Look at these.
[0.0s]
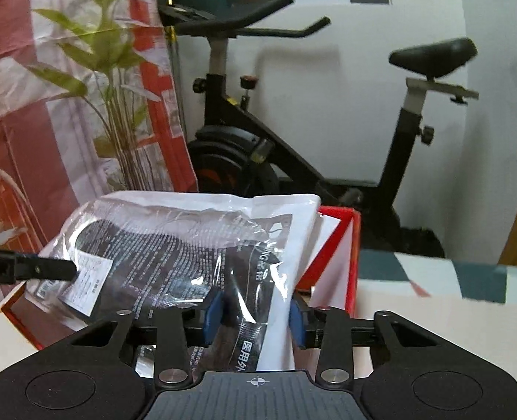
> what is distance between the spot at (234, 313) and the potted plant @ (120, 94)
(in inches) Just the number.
25.2
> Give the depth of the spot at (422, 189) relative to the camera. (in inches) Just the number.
37.0
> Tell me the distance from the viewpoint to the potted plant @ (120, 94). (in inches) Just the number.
22.6
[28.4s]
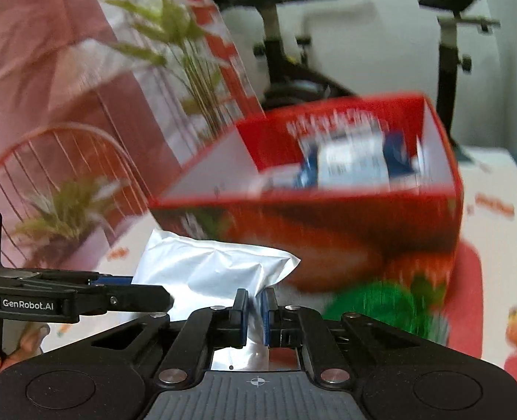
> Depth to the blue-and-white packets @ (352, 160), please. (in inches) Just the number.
12.5
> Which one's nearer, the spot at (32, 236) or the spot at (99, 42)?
spot at (32, 236)
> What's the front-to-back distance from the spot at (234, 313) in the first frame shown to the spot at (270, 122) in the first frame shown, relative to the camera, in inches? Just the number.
36.8
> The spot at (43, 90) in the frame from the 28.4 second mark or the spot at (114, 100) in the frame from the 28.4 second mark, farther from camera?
spot at (114, 100) in the frame from the 28.4 second mark
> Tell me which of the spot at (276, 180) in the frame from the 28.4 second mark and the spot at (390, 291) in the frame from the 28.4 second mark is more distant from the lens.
spot at (276, 180) in the frame from the 28.4 second mark
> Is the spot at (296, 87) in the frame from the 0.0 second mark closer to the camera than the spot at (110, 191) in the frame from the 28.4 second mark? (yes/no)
No
